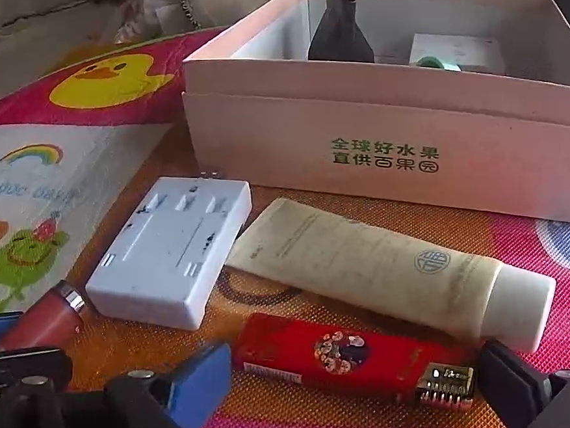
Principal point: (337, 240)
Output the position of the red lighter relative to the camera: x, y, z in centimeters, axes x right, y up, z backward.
(-0.2, -4.1, -15.4)
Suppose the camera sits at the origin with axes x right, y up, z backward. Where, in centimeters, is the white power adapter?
(-7.0, -0.7, -18.3)
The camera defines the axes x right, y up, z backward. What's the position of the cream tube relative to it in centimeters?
(1.4, -1.4, -16.8)
